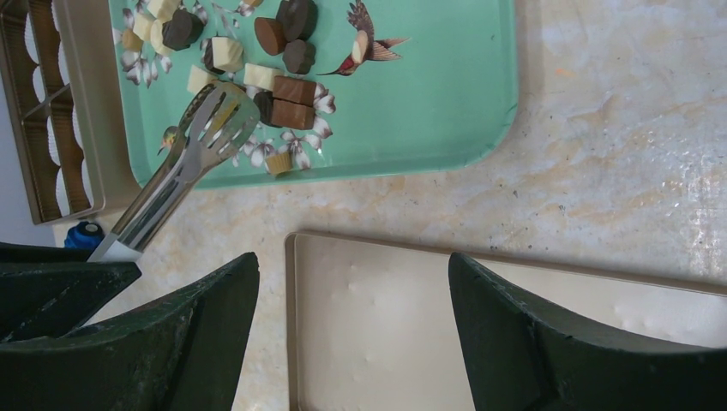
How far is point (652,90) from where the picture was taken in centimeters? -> about 20.5 centimetres
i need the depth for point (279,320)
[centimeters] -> about 37.9 centimetres
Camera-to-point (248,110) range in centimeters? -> about 28.8 centimetres
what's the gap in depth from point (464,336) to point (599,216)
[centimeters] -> about 9.8 centimetres
